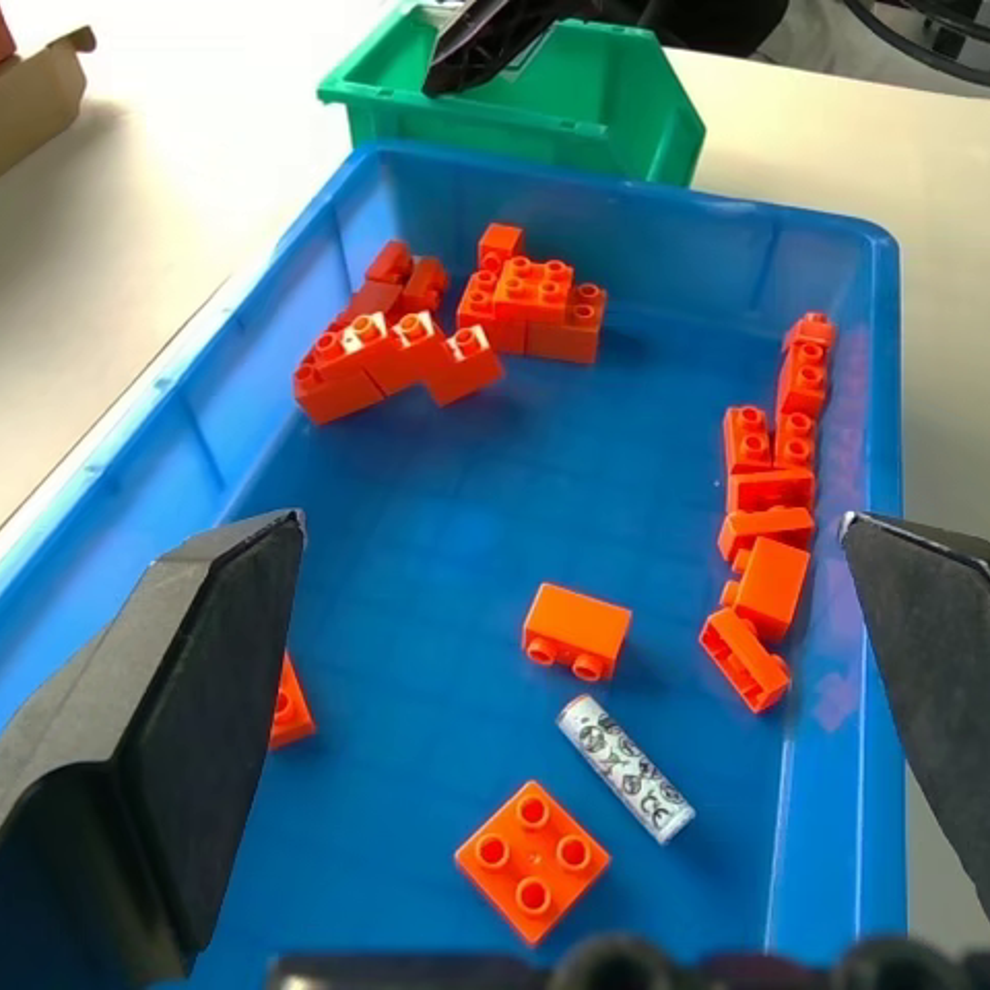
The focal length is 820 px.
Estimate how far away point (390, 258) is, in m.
0.365
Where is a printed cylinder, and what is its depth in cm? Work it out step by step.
Pixel: (630, 768)
Endpoints: (567, 704), (680, 830)
Apparent span = sqrt((680 - 567)^2 + (830 - 704)^2) = 169 px
Real span: about 4.5 cm
Distance from the camera = focal length * real span / apparent span = 820 * 4.5 / 169 = 21.8 cm
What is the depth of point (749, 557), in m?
0.266
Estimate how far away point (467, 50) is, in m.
0.334
